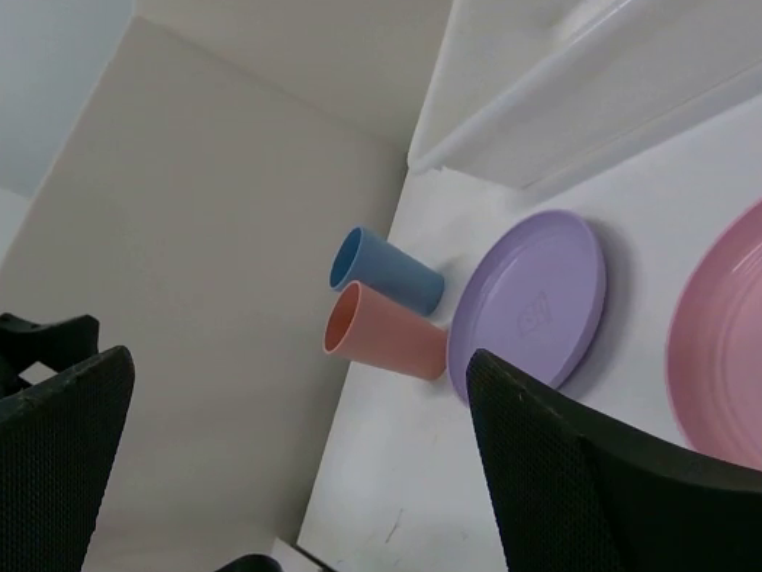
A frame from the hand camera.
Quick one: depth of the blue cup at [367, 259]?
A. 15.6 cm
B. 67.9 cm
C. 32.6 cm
B
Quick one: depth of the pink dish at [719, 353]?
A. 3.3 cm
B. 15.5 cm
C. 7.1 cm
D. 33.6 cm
D
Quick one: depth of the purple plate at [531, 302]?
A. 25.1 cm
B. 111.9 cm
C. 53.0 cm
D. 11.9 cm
C
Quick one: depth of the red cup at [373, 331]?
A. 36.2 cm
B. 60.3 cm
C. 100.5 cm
B
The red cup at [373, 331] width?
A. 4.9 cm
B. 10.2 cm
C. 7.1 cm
C
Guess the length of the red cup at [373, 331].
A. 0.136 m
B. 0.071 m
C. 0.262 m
A
